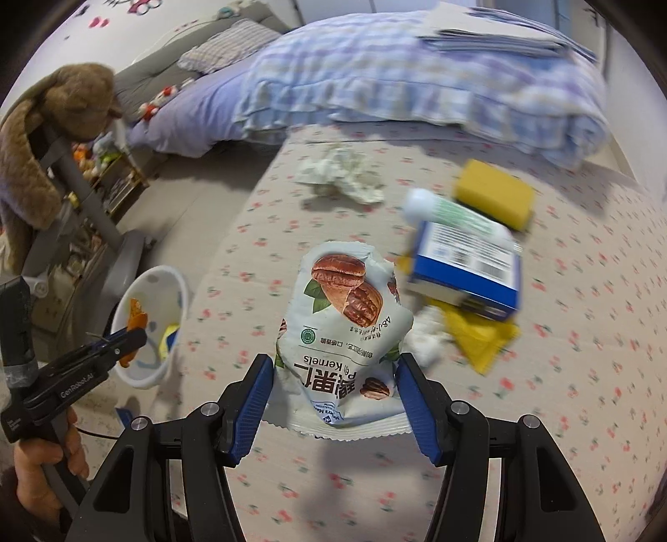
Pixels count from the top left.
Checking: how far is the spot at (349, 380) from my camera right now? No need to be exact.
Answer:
From the viewpoint of this photo, the spot at (349, 380) is 10 centimeters away.
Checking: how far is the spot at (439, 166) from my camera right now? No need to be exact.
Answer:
From the viewpoint of this photo, the spot at (439, 166) is 28 centimeters away.
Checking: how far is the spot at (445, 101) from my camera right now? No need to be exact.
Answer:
From the viewpoint of this photo, the spot at (445, 101) is 23 centimeters away.
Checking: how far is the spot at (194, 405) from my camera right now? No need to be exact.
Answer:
From the viewpoint of this photo, the spot at (194, 405) is 22 centimeters away.
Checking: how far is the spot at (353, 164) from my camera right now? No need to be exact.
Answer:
From the viewpoint of this photo, the spot at (353, 164) is 27 centimeters away.
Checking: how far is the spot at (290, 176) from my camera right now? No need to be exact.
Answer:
From the viewpoint of this photo, the spot at (290, 176) is 33 centimeters away.
